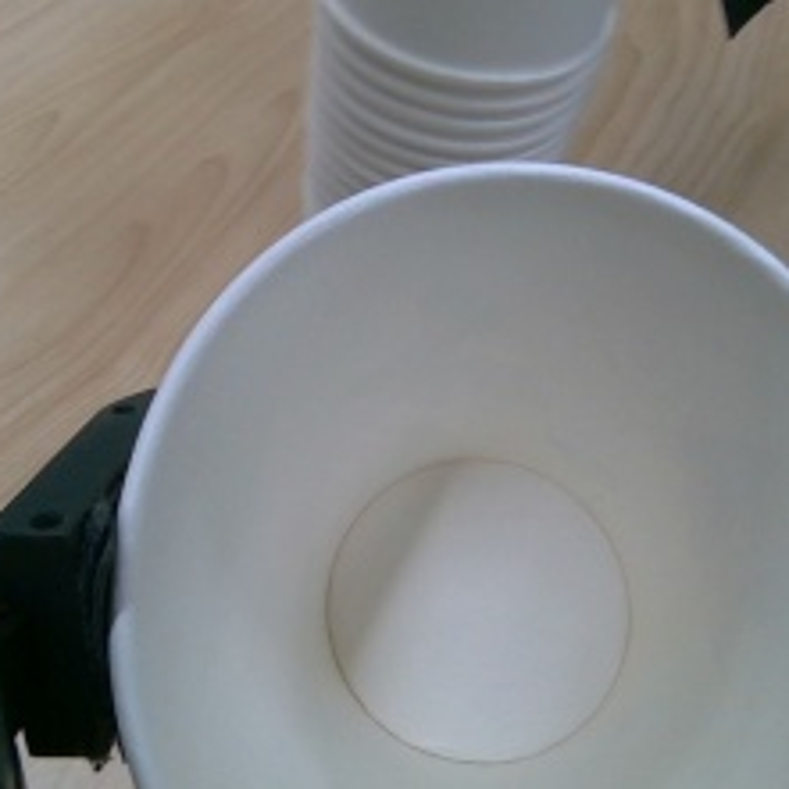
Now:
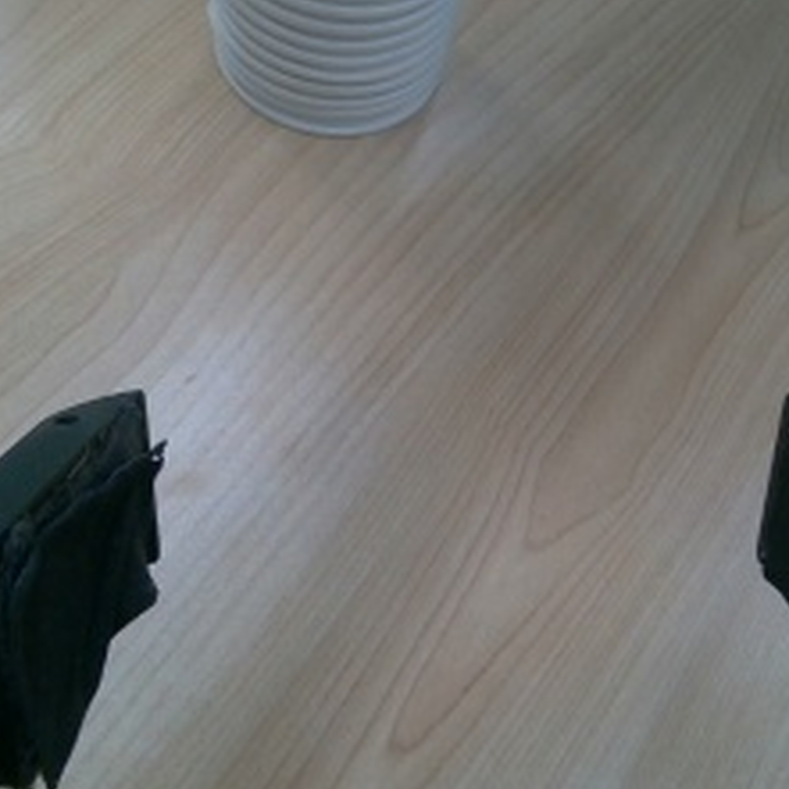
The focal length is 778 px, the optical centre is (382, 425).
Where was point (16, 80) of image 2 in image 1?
[127, 326]
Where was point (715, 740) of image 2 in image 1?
out of view
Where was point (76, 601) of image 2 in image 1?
on the gripper
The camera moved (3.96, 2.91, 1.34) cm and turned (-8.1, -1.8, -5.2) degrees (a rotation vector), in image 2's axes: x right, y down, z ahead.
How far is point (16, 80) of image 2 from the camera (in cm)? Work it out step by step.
Match in image 1: (127, 326)
Lens distortion: small
Without the rotation = (127, 326) rotated by (8.1, 1.8, 5.2) degrees = (162, 191)
Disparity in x = 162 − 16 = 146 px
Pixels from centre = 162 − 382 = -220 px
Depth = (focal length × move right − pixels from centre × move ahead) / disparity = (778 × 3.96 − (-220) × 1.34) / 146 = (3080.88 − (-294.8)) / 146 = 3375.68 / 146 = 23.1 cm
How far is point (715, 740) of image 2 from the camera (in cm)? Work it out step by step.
Match in image 1: out of view, so can't triangulate
Estimated depth ≈ 18.2 cm
